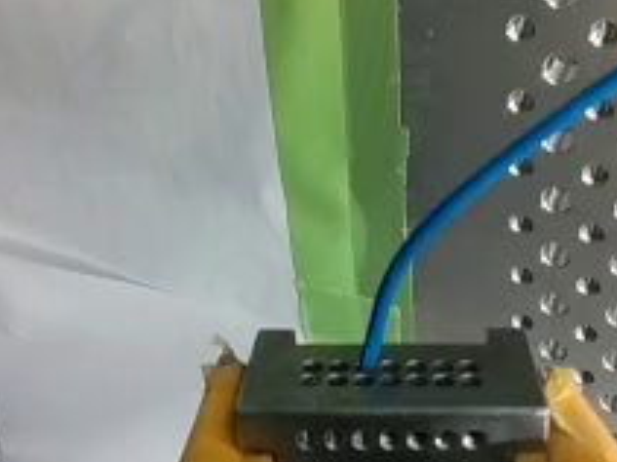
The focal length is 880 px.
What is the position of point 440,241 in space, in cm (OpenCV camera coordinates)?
(4.1, 0.3, 27.2)

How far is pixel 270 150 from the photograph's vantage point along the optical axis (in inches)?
11.06

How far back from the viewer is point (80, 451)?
1.608ft

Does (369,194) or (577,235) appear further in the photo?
(369,194)

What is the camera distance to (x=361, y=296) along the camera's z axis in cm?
30.5

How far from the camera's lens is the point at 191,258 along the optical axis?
1.111 feet

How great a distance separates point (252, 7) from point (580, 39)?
0.09 meters

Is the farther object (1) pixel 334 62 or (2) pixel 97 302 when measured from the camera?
(2) pixel 97 302

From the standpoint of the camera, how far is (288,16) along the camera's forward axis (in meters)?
0.24

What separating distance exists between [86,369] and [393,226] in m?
0.22

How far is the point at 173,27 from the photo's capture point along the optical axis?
270 mm

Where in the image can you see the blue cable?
(568,106)

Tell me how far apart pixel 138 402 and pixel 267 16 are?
24.2 centimetres

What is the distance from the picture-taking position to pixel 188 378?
15.59 inches

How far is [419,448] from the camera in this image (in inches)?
4.67

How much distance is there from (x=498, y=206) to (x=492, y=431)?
0.475 ft

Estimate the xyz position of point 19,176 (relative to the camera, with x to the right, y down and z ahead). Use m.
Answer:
(-0.116, -0.021, 0.367)

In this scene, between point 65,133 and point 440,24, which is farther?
point 65,133
